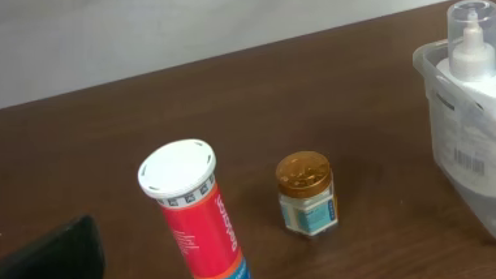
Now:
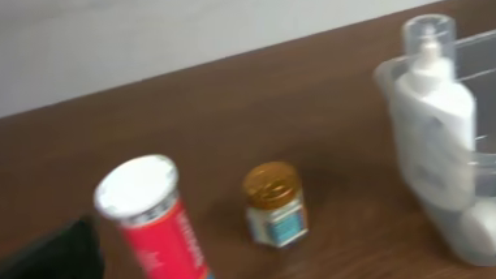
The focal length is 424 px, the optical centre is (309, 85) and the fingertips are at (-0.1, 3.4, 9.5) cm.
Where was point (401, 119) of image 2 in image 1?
[440, 103]
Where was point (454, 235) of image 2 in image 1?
[493, 223]
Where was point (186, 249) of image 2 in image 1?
[224, 233]
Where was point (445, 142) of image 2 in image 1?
[486, 126]
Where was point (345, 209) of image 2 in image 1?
[378, 199]
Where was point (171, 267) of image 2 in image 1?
[207, 250]
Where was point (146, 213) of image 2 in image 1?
[185, 195]
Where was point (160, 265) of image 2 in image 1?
[197, 248]
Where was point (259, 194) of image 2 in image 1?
[291, 183]
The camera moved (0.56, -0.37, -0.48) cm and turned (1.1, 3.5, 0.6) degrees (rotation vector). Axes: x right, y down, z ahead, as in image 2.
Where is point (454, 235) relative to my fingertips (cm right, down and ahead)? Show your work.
In image 1: (493, 223)
Lens distortion: small, but the point shifts too little to triangulate reliably
Depth ≈ 28.3 cm
Right of the camera ≈ 9.8 cm
Down from the camera ≈ 10.1 cm
From the fingertips = (right, down, depth) - fingertips = (9.8, 10.1, 28.3) - (-0.1, 3.4, 9.5) = (9.9, 6.7, 18.8) cm
Would the fingertips close on that exact spot? no
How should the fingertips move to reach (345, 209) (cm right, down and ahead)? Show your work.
In image 1: (378, 199)
Lens distortion: small
Corrected for the turn = (378, 199) rotated by (-1.1, -3.5, -0.6) degrees = (353, 206)
Disparity in x = 353 - 345 = 8 px, too small to triangulate
Depth ≈ 33.3 cm
Right of the camera = (x - centre x) · depth / focal length = (345 - 309) · 33.3 / 424 = 2.8 cm
Down from the camera = (y - centre y) · depth / focal length = (209 - 85) · 33.3 / 424 = 9.7 cm
From the fingertips = (right, down, depth) - fingertips = (2.8, 9.7, 33.3) - (-0.1, 3.4, 9.5) = (2.9, 6.3, 23.8) cm
Would the fingertips close on that exact spot? no
